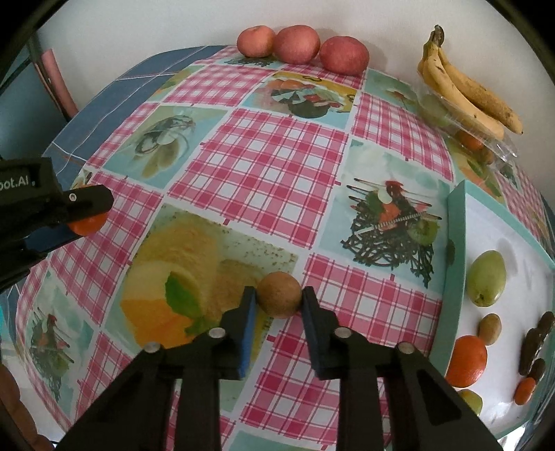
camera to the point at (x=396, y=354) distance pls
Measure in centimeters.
6.0 centimeters

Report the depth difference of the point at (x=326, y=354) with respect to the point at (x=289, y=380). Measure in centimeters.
-4.0 centimeters

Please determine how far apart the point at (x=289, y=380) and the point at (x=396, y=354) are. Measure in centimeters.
7.4 centimeters

